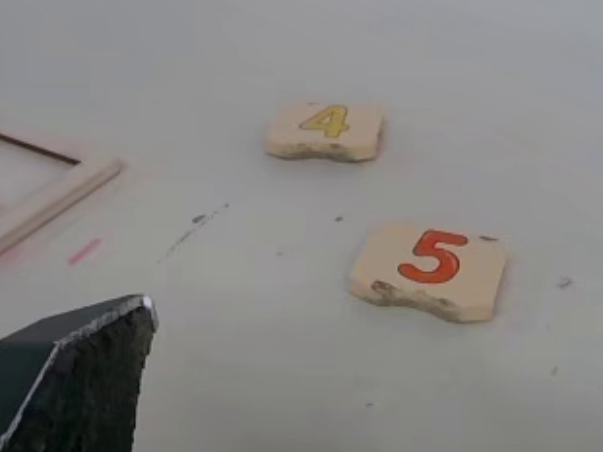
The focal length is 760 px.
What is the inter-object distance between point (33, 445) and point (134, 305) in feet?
0.112

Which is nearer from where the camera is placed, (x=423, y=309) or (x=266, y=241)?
(x=423, y=309)

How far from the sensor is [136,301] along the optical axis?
0.100m

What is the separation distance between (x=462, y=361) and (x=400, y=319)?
1.9 cm

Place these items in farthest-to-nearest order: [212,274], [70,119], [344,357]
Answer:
[70,119] → [212,274] → [344,357]

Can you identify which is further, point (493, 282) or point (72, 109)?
point (72, 109)

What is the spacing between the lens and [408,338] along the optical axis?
0.169 metres

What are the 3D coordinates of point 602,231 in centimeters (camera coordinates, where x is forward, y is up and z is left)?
(19.7, -0.2, -8.0)

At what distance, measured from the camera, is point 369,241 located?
0.635ft

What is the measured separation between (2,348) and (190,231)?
0.432 feet

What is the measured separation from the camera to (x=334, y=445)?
0.145 metres

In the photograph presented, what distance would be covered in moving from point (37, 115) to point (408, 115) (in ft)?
0.410

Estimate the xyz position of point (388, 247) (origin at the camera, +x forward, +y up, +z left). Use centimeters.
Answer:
(19.1, -0.6, -2.2)

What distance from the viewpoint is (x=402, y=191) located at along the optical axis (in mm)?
218

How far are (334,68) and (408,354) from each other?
0.483 feet

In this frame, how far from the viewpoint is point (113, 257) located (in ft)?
0.649

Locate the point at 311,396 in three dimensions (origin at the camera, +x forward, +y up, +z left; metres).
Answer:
(0.156, -0.036, -0.002)

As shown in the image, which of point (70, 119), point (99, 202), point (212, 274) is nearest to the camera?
point (212, 274)

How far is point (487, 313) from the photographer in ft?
0.564

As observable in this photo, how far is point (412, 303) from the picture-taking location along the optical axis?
177 millimetres

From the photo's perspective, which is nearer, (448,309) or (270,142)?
(448,309)

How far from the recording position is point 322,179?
0.225 metres

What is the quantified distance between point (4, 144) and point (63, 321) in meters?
0.177
